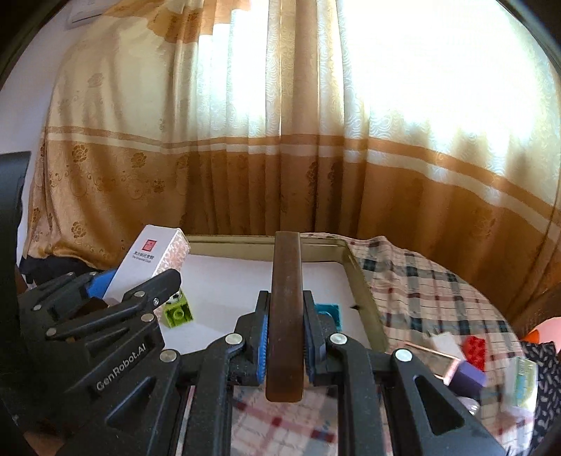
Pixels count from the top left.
Question: the depth at the dark brown bar, in centimetres? Tell me briefly.
Answer: Looking through the camera, the dark brown bar is about 9 cm away.

